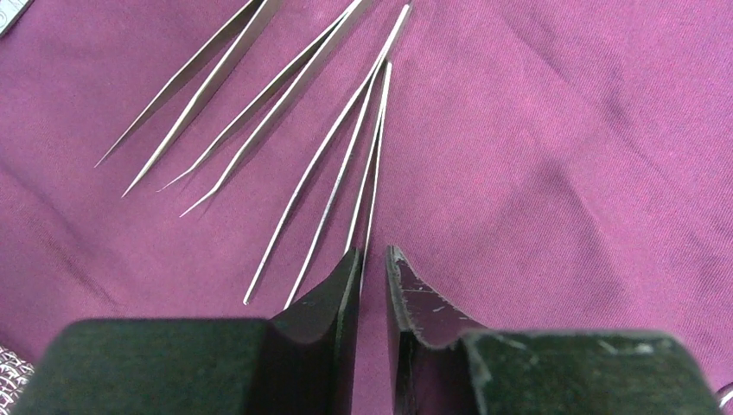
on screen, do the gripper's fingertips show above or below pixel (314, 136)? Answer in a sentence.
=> In the shot, the gripper's fingertips are below pixel (314, 136).
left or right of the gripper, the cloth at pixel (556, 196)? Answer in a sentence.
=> The side of the gripper that the cloth at pixel (556, 196) is on is the right.
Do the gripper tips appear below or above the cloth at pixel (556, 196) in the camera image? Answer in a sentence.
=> In the camera image, the gripper tips are below the cloth at pixel (556, 196).
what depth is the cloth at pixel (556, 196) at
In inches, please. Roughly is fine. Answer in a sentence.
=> The z-distance from the camera to the cloth at pixel (556, 196) is 5 in.
